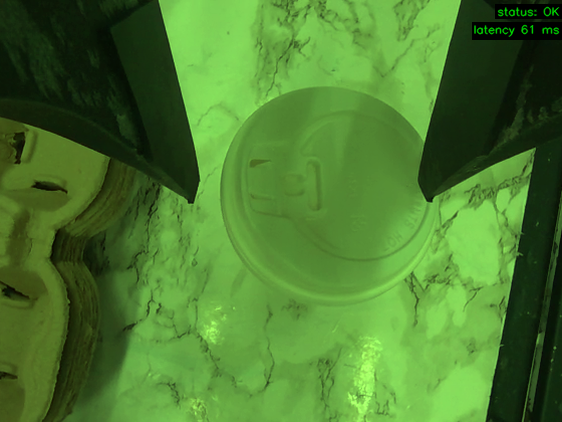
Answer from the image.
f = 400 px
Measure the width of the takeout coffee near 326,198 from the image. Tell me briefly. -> Side to side, the width of the takeout coffee near 326,198 is about 7.6 cm.
